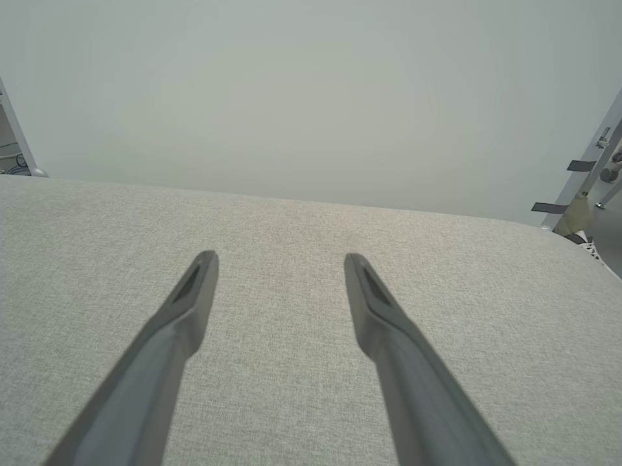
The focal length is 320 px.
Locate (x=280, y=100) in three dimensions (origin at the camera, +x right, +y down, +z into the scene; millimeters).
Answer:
(-58, -247, 585)

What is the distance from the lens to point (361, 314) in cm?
8.9

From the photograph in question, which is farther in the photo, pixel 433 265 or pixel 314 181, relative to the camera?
pixel 314 181

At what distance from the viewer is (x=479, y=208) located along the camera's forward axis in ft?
2.29

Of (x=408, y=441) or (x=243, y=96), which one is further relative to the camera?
(x=243, y=96)

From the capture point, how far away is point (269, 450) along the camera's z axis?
0.623ft

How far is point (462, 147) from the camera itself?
62.3 cm

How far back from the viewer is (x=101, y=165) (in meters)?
0.68

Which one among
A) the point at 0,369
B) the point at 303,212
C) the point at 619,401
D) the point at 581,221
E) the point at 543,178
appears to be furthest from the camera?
the point at 581,221

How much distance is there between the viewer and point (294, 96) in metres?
0.58

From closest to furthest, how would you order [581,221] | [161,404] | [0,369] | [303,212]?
1. [161,404]
2. [0,369]
3. [303,212]
4. [581,221]

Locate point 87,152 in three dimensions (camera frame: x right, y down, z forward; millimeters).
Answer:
(-517, -188, 667)

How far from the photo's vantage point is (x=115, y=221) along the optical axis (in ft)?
1.16

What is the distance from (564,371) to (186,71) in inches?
26.05

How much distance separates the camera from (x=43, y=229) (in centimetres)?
32.4

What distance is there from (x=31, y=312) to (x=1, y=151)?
5.534ft

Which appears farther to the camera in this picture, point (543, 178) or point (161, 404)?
point (543, 178)

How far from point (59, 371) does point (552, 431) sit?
0.35 metres

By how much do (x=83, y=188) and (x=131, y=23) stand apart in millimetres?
319

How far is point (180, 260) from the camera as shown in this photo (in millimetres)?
309

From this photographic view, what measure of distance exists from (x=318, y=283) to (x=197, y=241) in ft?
0.46

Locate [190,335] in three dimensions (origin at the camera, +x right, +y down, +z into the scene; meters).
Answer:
(-0.031, 0.027, 0.079)

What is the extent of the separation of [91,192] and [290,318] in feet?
1.16
